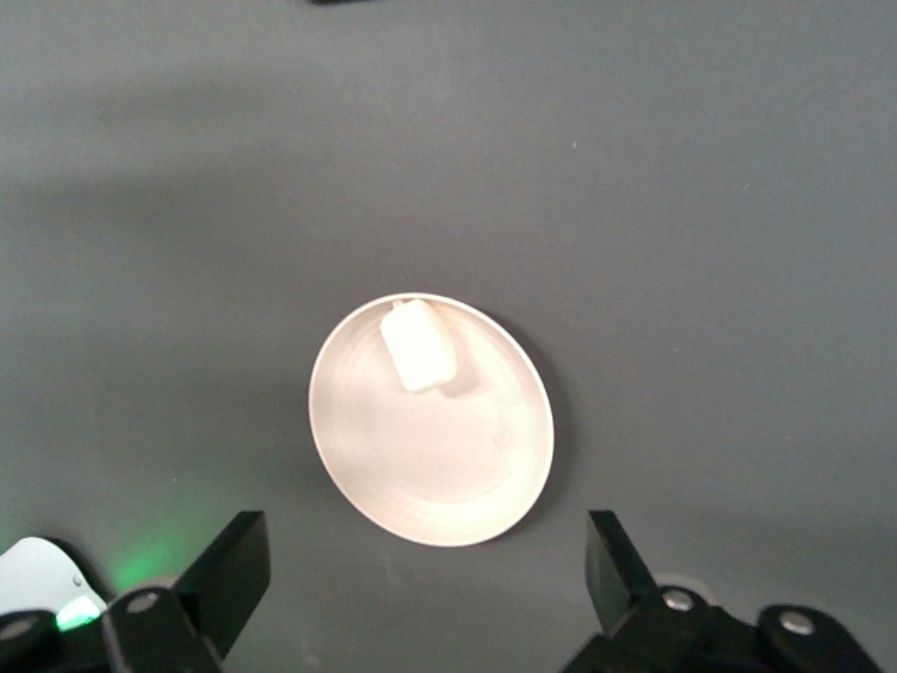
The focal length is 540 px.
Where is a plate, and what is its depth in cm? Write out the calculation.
Position in the image: (446, 463)
Opposite edges: (337, 326), (525, 514)
Size in the image = √((525 − 337)² + (514 − 326)²) = 266 px
Actual size ≈ 19.7 cm
Distance = focal length × actual size / size in the image = 540 × 19.7 / 266 = 40.0 cm
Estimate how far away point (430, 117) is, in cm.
38.8
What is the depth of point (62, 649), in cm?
10.1
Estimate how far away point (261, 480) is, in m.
0.50
